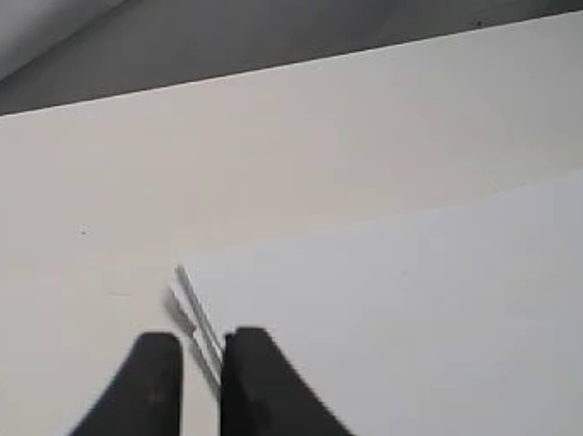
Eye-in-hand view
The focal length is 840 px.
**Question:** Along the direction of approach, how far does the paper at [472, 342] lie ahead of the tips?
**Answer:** 26.0 centimeters

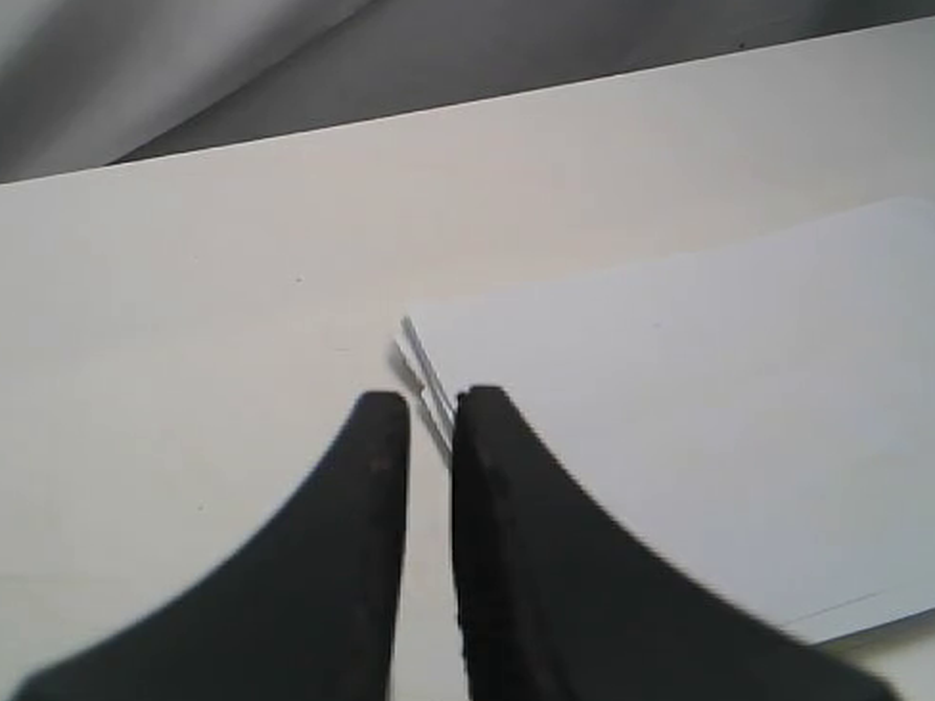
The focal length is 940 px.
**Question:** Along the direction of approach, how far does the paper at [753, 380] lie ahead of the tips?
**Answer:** 27.3 centimeters

